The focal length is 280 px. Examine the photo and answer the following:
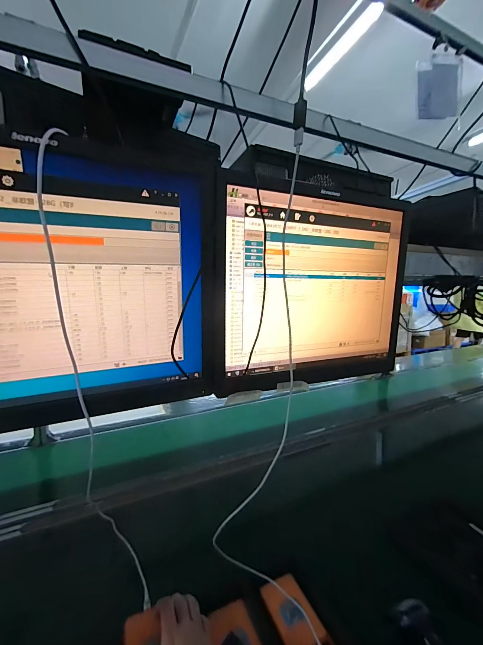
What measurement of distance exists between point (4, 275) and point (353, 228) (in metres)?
0.48

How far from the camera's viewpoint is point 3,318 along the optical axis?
0.30 meters

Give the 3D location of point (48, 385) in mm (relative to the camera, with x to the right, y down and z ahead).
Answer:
(-226, 73, 326)

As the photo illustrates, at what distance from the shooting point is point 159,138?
48.1cm

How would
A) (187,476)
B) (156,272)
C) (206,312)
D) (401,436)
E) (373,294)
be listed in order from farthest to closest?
(401,436), (187,476), (373,294), (206,312), (156,272)

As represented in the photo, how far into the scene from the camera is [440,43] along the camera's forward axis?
521 mm

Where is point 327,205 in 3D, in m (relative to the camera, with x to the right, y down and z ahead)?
(0.135, -0.183, 0.437)

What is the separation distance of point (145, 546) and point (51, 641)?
0.23m

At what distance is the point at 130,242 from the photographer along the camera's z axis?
0.34 metres

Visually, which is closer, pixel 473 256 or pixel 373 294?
pixel 373 294

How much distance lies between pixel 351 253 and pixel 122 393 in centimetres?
42.0

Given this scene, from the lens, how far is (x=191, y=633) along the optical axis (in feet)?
1.38

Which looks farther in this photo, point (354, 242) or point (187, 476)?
point (187, 476)

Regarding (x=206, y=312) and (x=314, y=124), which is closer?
(x=206, y=312)

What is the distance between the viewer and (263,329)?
1.391 feet

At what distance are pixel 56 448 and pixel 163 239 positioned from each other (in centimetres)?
132.1

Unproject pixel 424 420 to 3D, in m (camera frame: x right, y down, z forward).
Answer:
(1.358, 0.724, 2.061)

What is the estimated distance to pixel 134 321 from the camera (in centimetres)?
35.7

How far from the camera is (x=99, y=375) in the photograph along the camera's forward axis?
1.152 ft

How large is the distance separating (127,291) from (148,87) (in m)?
0.25

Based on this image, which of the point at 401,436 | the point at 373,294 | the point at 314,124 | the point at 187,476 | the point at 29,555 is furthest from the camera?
the point at 401,436

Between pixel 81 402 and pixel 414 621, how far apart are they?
0.59 meters

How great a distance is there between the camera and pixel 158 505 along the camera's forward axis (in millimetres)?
827
